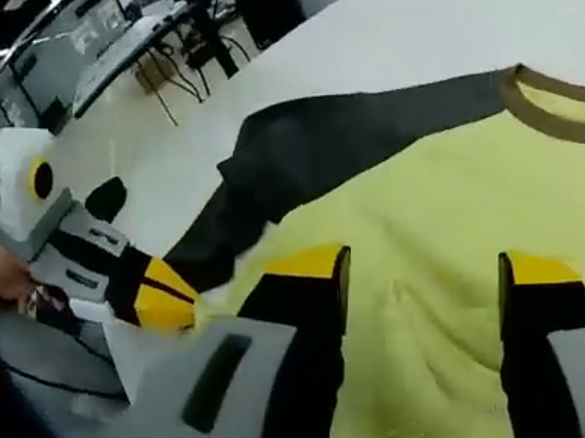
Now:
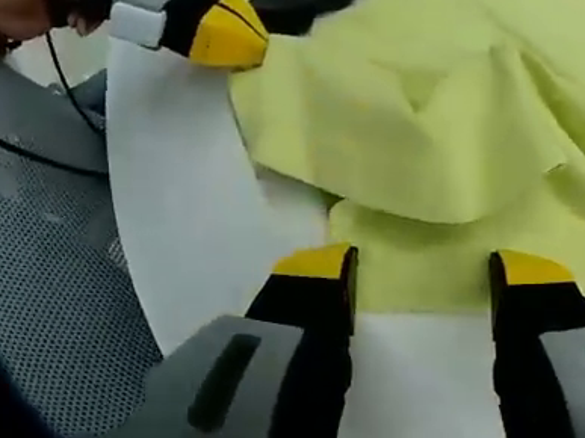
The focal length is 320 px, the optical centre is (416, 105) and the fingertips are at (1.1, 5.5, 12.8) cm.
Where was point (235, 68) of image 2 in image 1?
[179, 327]
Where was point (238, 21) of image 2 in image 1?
[163, 295]
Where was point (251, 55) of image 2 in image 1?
[185, 318]
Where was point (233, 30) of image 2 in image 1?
[161, 306]
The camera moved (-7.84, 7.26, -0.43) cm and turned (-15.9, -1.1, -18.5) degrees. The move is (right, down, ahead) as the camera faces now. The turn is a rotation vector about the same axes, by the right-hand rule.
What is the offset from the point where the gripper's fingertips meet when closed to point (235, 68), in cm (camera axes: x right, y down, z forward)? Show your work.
Match in image 1: (179, 327)
Lens distortion: too large to triangulate
Depth ≈ 16.1 cm
Right of the camera ≈ -10.4 cm
Down from the camera ≈ -2.1 cm
Offset = (right, down, depth) - fingertips = (-10.4, -2.1, 16.1) - (1.1, 5.5, 12.8) = (-11.5, -7.6, 3.3) cm
Would closing now pinch that exact spot? no
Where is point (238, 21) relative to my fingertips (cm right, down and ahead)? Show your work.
Match in image 1: (163, 295)
Lens distortion: too large to triangulate
Depth ≈ 14.4 cm
Right of the camera ≈ -9.3 cm
Down from the camera ≈ -4.4 cm
Offset = (right, down, depth) - fingertips = (-9.3, -4.4, 14.4) - (1.1, 5.5, 12.8) = (-10.4, -9.9, 1.6) cm
Would closing now pinch that exact spot? no
